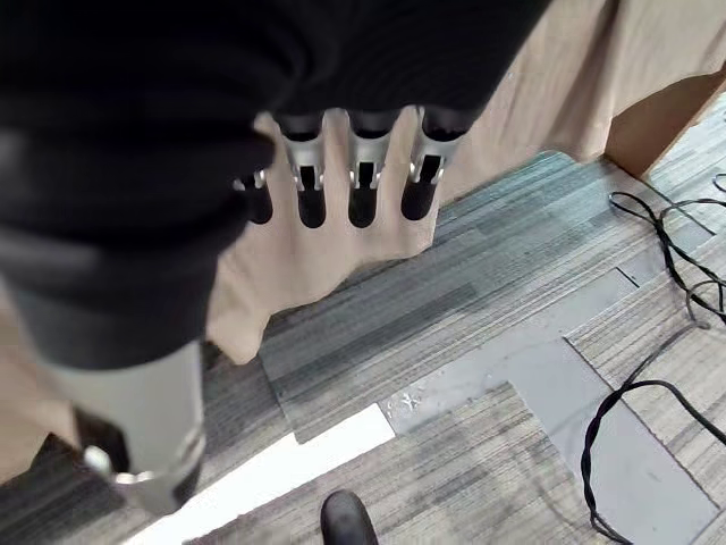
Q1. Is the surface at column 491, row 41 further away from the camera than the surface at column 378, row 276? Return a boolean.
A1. False

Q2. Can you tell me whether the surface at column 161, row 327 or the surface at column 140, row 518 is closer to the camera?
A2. The surface at column 161, row 327.

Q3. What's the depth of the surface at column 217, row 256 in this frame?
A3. Around 6.1 centimeters.

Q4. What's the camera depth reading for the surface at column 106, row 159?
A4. Around 4.4 centimeters.

